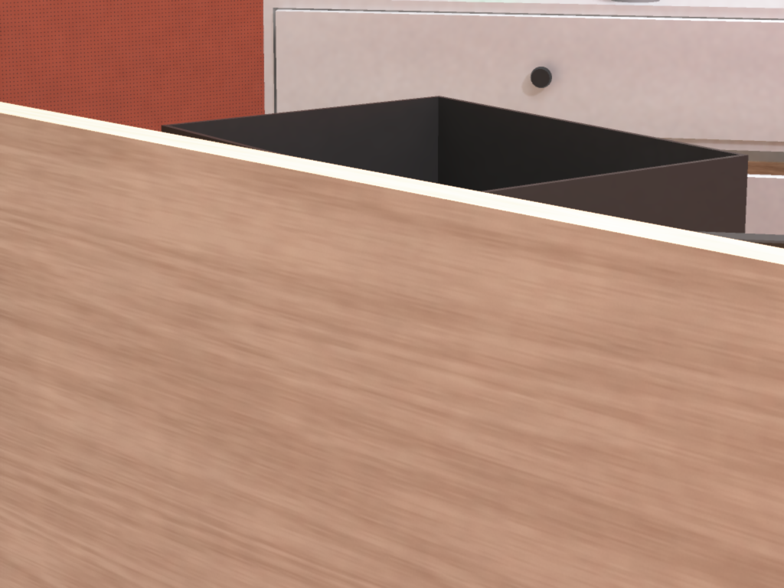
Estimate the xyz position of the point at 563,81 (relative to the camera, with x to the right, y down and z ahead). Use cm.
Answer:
(22.0, -27.2, 264.6)

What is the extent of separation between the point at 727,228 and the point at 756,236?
1.371 feet

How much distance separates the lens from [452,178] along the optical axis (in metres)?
1.935

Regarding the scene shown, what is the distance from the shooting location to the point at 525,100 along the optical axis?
104.76 inches

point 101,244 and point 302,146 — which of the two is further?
point 302,146

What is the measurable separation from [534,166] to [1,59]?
2.618 m

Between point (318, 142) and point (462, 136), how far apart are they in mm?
140

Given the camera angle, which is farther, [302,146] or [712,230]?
[302,146]

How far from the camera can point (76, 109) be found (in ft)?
14.340

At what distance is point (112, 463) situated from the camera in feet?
3.208

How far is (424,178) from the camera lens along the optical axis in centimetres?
194.3

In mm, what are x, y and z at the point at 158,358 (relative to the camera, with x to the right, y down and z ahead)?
(-106, 29, 937)

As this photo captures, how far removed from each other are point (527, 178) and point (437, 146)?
132 mm

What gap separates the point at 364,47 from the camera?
268.6cm

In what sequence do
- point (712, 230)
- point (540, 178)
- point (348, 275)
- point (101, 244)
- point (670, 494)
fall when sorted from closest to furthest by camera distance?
point (670, 494)
point (348, 275)
point (101, 244)
point (712, 230)
point (540, 178)

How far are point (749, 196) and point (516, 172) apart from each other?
696 millimetres

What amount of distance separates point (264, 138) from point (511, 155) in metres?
0.223

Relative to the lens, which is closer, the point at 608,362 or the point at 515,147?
the point at 608,362

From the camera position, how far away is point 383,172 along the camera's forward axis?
1.913m

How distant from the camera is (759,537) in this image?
70.6 cm

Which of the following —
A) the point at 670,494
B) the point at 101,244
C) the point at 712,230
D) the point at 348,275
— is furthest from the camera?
the point at 712,230

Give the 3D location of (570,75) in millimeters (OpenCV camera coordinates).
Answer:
(229, -279, 2642)

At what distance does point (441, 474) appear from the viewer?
81.5 cm
